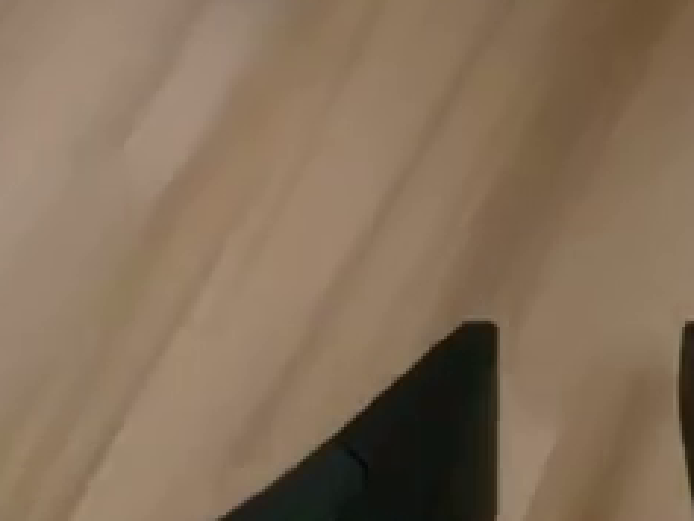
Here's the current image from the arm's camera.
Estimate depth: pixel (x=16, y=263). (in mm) 306
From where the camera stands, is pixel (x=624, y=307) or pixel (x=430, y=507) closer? pixel (x=430, y=507)
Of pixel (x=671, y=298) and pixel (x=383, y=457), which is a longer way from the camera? pixel (x=671, y=298)
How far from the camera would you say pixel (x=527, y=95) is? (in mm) 285
